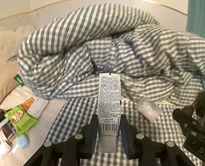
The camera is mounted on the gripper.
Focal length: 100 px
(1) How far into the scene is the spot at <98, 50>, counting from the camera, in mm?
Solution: 375 mm
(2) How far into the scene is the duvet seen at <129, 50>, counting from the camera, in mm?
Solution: 372 mm
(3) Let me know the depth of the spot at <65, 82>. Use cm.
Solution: 39.0 cm
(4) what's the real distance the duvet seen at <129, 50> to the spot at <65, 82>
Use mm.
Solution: 273 mm
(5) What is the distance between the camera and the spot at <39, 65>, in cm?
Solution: 28.3 cm
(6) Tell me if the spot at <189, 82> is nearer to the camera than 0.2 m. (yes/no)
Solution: no
